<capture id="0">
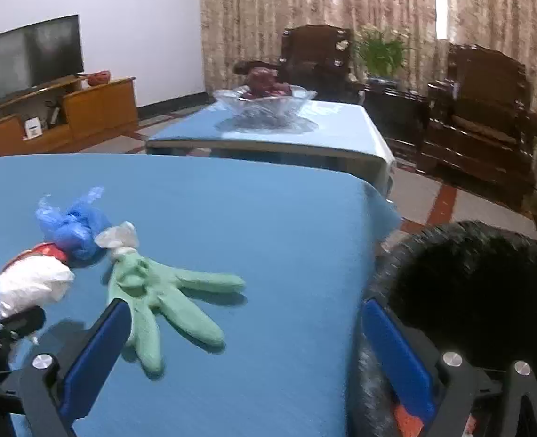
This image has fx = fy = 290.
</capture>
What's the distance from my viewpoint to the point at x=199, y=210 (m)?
0.37

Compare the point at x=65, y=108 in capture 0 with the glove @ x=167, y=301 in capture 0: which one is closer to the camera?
glove @ x=167, y=301 in capture 0

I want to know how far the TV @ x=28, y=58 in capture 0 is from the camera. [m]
1.68

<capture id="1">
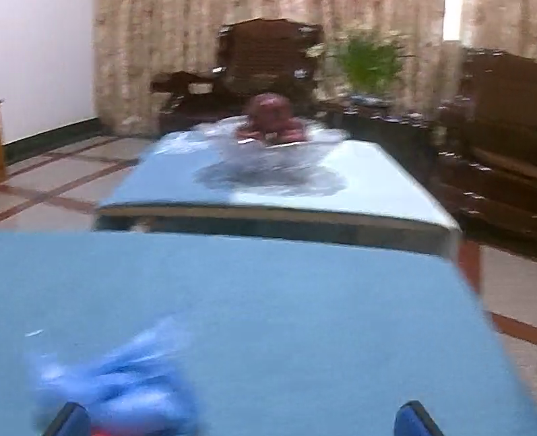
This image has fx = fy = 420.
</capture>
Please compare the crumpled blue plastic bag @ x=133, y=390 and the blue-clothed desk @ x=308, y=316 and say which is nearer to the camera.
crumpled blue plastic bag

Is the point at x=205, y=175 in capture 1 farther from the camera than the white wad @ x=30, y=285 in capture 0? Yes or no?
yes

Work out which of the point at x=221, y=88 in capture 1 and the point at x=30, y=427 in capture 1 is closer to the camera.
point at x=30, y=427 in capture 1

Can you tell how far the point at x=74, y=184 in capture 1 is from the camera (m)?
2.37

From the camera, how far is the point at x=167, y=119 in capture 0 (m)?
3.13

